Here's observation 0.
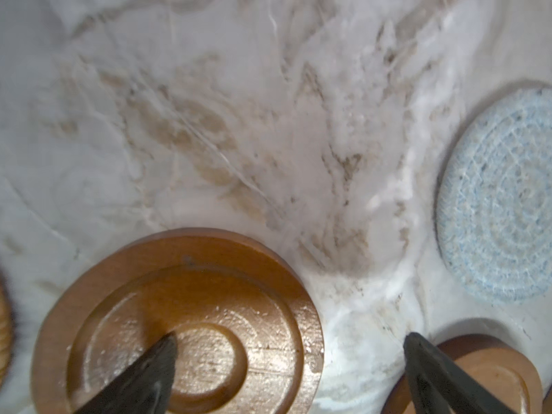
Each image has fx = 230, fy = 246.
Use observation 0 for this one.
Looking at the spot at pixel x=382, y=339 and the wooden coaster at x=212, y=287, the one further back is the spot at pixel x=382, y=339.
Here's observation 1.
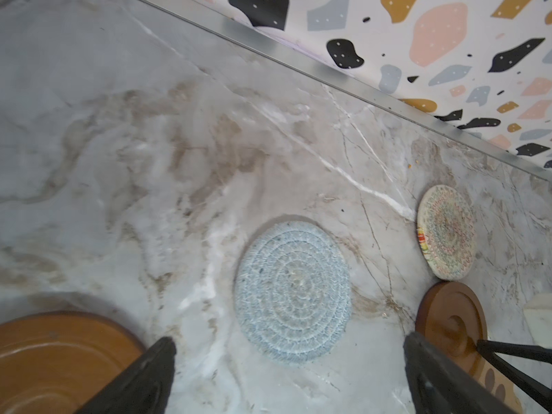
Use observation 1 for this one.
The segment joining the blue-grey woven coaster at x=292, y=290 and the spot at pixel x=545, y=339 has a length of 182 mm.
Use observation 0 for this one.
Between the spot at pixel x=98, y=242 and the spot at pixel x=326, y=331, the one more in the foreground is the spot at pixel x=98, y=242.
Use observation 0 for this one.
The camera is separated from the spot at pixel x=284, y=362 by 101 mm.
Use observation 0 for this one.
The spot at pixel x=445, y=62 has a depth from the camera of 106 mm.
